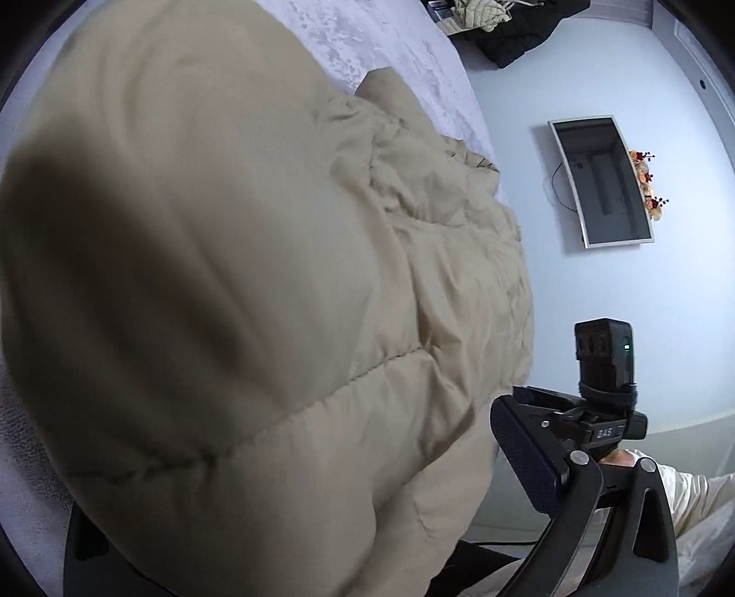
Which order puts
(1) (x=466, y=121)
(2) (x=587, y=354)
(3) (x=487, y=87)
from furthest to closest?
1. (3) (x=487, y=87)
2. (1) (x=466, y=121)
3. (2) (x=587, y=354)

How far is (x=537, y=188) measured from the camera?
126.4 cm

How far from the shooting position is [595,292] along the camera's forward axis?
45.80 inches

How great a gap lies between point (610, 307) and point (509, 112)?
126.3cm

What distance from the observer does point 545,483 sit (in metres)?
0.062

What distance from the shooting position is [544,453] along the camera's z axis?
68 millimetres

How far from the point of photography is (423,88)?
0.379m

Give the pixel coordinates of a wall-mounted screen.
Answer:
(602,179)

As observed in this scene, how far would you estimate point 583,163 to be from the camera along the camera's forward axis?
1.014 m

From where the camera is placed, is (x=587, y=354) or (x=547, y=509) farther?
(x=587, y=354)

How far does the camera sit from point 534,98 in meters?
1.119

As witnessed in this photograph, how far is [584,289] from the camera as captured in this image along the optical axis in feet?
3.945

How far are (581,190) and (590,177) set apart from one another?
0.324ft

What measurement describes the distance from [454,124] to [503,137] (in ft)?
3.849

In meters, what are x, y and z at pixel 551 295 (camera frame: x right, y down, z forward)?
(0.986, -0.108, 1.326)

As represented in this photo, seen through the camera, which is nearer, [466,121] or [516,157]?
[466,121]

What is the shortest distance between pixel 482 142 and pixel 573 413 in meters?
0.797

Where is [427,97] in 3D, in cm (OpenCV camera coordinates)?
(10.2, -38.7, 39.0)

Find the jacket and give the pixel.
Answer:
(206,275)
